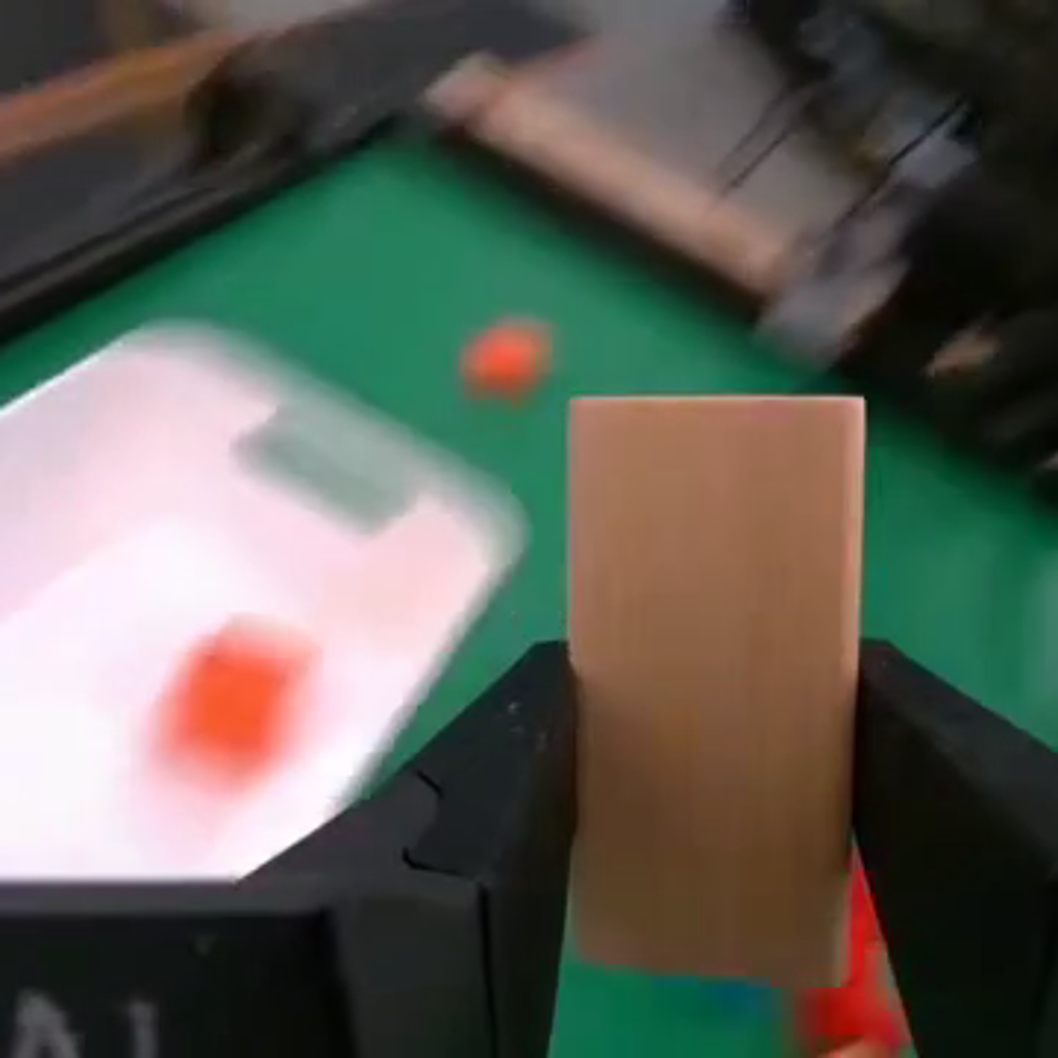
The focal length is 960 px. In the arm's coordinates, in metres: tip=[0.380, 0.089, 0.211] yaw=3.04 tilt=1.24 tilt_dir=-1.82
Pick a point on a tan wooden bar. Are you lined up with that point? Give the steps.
Tan wooden bar: at (715, 677)
Spot straight below the gripper: (701, 704)
Offset right in the picture ~ -0.005 m
Offset up in the picture ~ -0.008 m (measured in the arm's xy plane; from this camera angle, the point appears above the landing spot)
Picture right, in the arm's axes = (cos(yaw), sin(yaw)) = (cos(3.04), sin(3.04)) = (-0.995, 0.101)
Picture up, in the arm's axes = (-sin(yaw), cos(yaw)) = (-0.101, -0.995)
Move = offset right * picture right + offset up * picture up = -0.005 * (-0.995, 0.101) + (-0.008) * (-0.101, -0.995) = (0.006, 0.007) m
Target = tip + move = (0.380, 0.089) + (0.006, 0.007) = (0.386, 0.096) m
Distance to move = sqrt(0.006**2 + 0.007**2) = 0.009 m
Lined up (within 0.02 m)? 0.009 < 0.02, so yes
